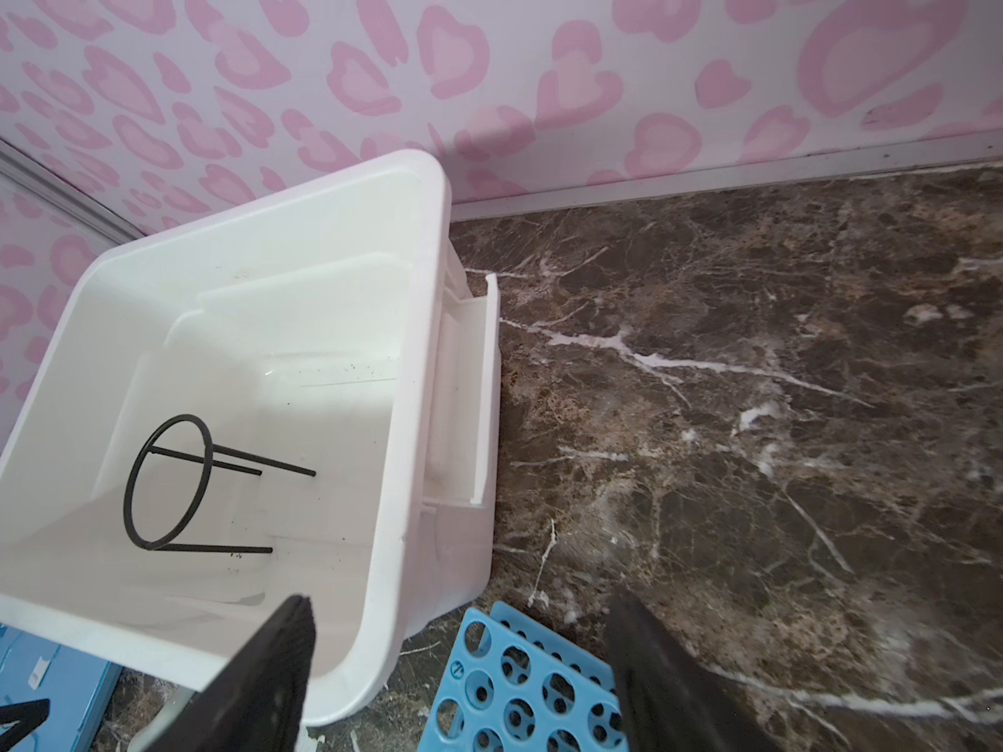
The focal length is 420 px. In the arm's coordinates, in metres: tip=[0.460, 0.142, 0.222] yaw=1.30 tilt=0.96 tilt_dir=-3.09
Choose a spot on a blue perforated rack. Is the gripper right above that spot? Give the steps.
Blue perforated rack: pixel (525, 693)
Where the gripper would land: (588, 592)
Error right in the picture ≈ -0.029 m
Error up in the picture ≈ -0.042 m
Picture right, in the arm's axes = (cos(yaw), sin(yaw)) = (cos(1.30), sin(1.30)) = (0.267, 0.964)
Picture up, in the arm's axes = (-sin(yaw), cos(yaw)) = (-0.964, 0.267)
Move = error right * picture right + error up * picture up = -0.029 * (0.267, 0.964) + (-0.042) * (-0.964, 0.267) = (0.033, -0.039) m
Goal = tip + move = (0.460, 0.142) + (0.033, -0.039) = (0.493, 0.103) m
Length of the move = sqrt(0.033^2 + (-0.039)^2) = 0.051 m
Lined up (within 0.02 m)? 0.051 >= 0.02, so no
